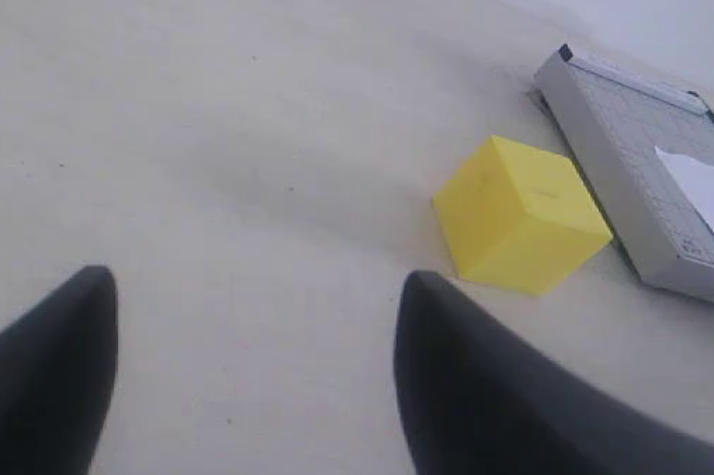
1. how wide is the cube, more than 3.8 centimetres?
yes
